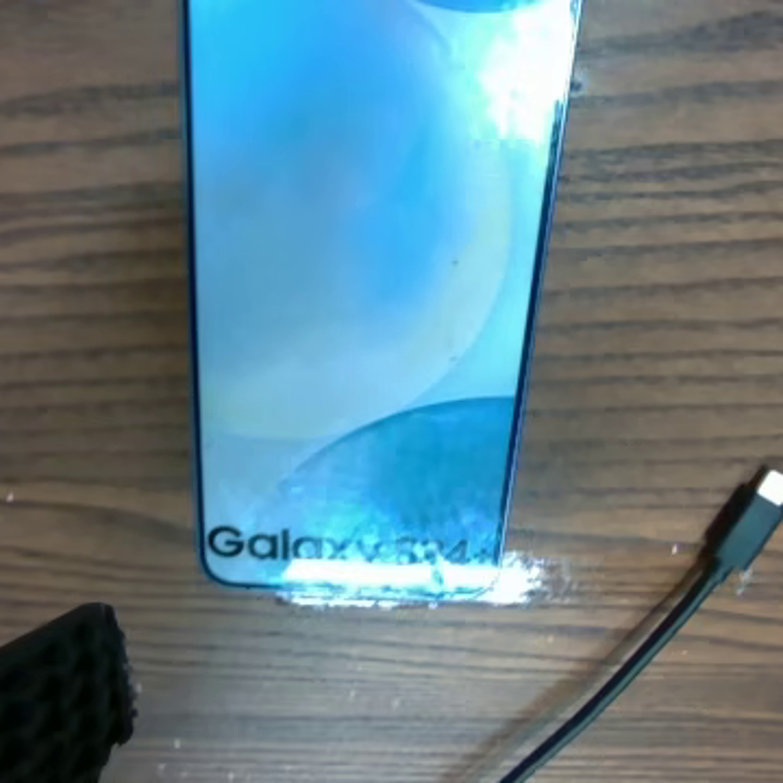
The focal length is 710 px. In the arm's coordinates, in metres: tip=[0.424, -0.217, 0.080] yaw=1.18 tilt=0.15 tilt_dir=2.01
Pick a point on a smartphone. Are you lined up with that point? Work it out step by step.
Smartphone: at (375, 107)
Going straight down, the gripper lands at: (432, 429)
Error right in the image ≈ -0.010 m
Error up in the image ≈ 0.069 m
Image right, in the arm's axes = (cos(yaw), sin(yaw)) = (cos(1.18), sin(1.18)) = (0.381, 0.925)
Image up, in the arm's axes = (-sin(yaw), cos(yaw)) = (-0.925, 0.381)
Move = error right × image right + error up × image up = -0.010 × (0.381, 0.925) + 0.069 × (-0.925, 0.381) = (-0.068, 0.017) m
New position = tip + move = (0.424, -0.217) + (-0.068, 0.017) = (0.356, -0.200) m
Distance to move = √((-0.068)² + 0.017²) = 0.070 m
Lined up (within 0.02 m)? 0.070 ≥ 0.02, so no
